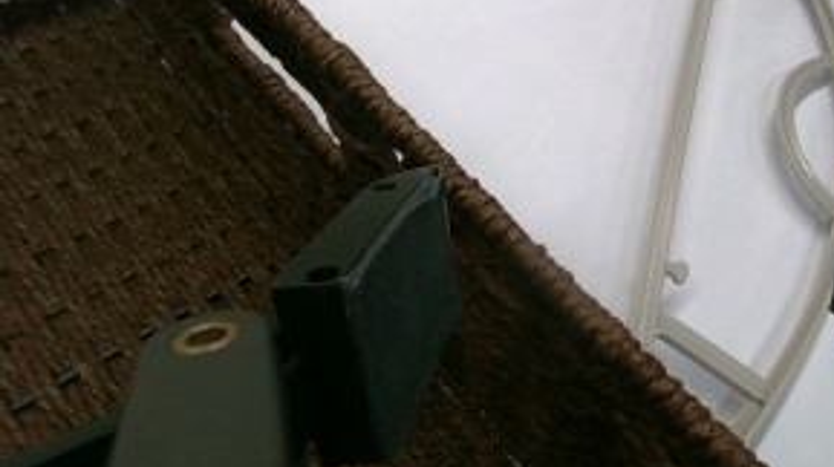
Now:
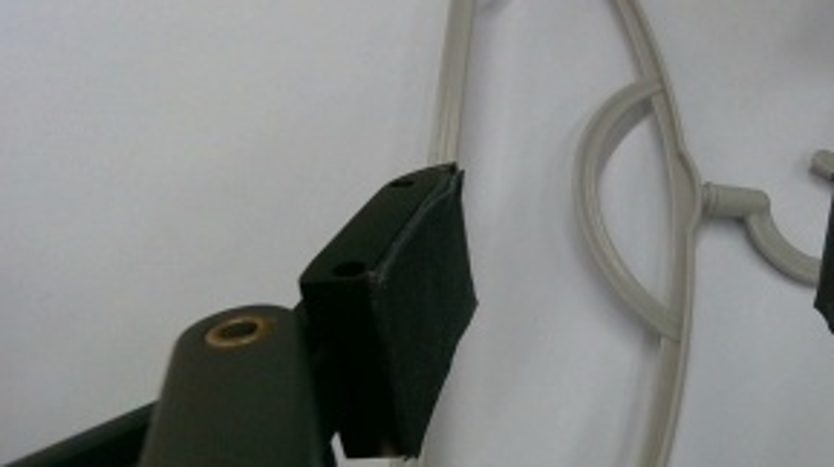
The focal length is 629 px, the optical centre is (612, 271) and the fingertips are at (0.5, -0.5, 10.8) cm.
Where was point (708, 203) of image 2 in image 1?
out of view
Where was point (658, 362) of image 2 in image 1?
[827, 239]
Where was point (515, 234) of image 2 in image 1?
[724, 140]
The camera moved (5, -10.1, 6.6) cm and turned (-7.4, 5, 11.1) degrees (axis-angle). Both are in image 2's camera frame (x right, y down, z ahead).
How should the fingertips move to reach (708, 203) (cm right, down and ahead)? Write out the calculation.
Same point in image 1: out of view, so can't triangulate
Estimated depth ≈ 25.2 cm
Right of the camera = (x − centre x) × depth ÷ focal length = (708 − 612) × 25.2 ÷ 629 = 3.8 cm
Down from the camera = (y − centre y) × depth ÷ focal length = (203 − 271) × 25.2 ÷ 629 = -2.7 cm
From the fingertips = (right, down, depth) − fingertips = (3.8, -2.7, 25.2) − (0.5, -0.5, 10.8) = (3.3, -2.2, 14.4) cm
Between the fingers? no
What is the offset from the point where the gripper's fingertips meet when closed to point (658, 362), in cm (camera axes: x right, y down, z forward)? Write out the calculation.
Same point in image 1: (827, 239)
Lens distortion: small
With the camera's turn undone = (827, 239) rotated by (7.4, -5, -11.1) degrees = (753, 123)
Disparity in y = 123 − 362 = -239 px
Pixels from centre = 123 − 271 = -148 px
Depth = (focal length × move down − pixels from centre × move ahead) ÷ disparity = (629 × (-10.1) − (-148) × 6.6) ÷ (-239) = (-6352.9 − (-976.8)) ÷ (-239) = -5376.1 ÷ (-239) = 22.5 cm
Right of the camera = (x − centre x) × depth ÷ focal length = (658 − 612) × 22.5 ÷ 629 = 1.6 cm
Down from the camera = (y − centre y) × depth ÷ focal length = (362 − 271) × 22.5 ÷ 629 = 3.3 cm
From the fingertips = (right, down, depth) − fingertips = (1.6, 3.3, 22.5) − (0.5, -0.5, 10.8) = (1.1, 3.8, 11.7) cm
Between the fingers? no
